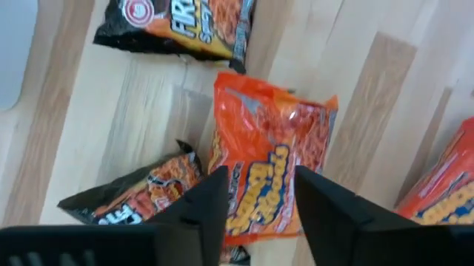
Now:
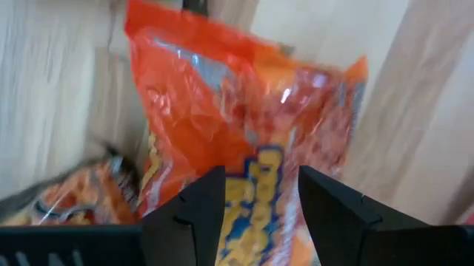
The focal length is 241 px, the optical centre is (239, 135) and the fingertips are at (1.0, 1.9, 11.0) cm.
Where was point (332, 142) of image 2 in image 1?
[316, 146]
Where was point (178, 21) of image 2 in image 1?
[237, 79]
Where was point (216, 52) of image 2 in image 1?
[254, 94]
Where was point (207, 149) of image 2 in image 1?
[249, 146]
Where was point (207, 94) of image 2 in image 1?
[249, 117]
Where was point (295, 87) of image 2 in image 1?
[296, 113]
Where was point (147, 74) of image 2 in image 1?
[220, 107]
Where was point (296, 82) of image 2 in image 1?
[297, 110]
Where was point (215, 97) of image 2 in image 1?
[253, 118]
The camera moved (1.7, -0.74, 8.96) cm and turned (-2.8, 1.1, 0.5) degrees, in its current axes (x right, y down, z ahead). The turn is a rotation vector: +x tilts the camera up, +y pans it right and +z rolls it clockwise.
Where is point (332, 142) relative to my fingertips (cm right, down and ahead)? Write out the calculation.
Match in image 1: (316, 146)
Lens distortion: small
Corrected for the turn = (316, 146) rotated by (2.8, -1.1, -0.5) degrees = (311, 134)
Disparity in x = 311 - 332 = -21 px
Pixels from centre = 311 - 239 = 72 px
Depth = (focal length * move right - pixels from centre * move ahead) / disparity = (241 * 1.7 - 72 * 8.96) / (-21) = (409.7 - 645.12) / (-21) = -235.42 / (-21) = 11.2 cm
Right of the camera = (x - centre x) * depth / focal length = (332 - 239) * 11.2 / 241 = 4.3 cm
Down from the camera = (y - centre y) * depth / focal length = (142 - 135) * 11.2 / 241 = 0.3 cm
From the fingertips = (right, down, depth) - fingertips = (4.3, 0.3, 11.2) - (1.0, 1.9, 11.0) = (3.3, -1.6, 0.2) cm
Would closing now pinch that exact spot? maybe
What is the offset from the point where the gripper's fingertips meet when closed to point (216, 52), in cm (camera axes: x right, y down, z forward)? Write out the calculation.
Match in image 1: (254, 94)
Lens distortion: small
Corrected for the turn = (254, 94) rotated by (2.8, -1.1, -0.5) degrees = (249, 82)
Disparity in x = 249 - 216 = 33 px
Pixels from centre = 249 - 239 = 10 px
Depth = (focal length * move right - pixels from centre * move ahead) / disparity = (241 * 1.7 - 10 * 8.96) / 33 = (409.7 - 89.6) / 33 = 320.1 / 33 = 9.7 cm
Right of the camera = (x - centre x) * depth / focal length = (216 - 239) * 9.7 / 241 = -0.9 cm
Down from the camera = (y - centre y) * depth / focal length = (52 - 135) * 9.7 / 241 = -3.3 cm
From the fingertips = (right, down, depth) - fingertips = (-0.9, -3.3, 9.7) - (1.0, 1.9, 11.0) = (-1.9, -5.2, -1.3) cm
Would closing now pinch that exact spot? no
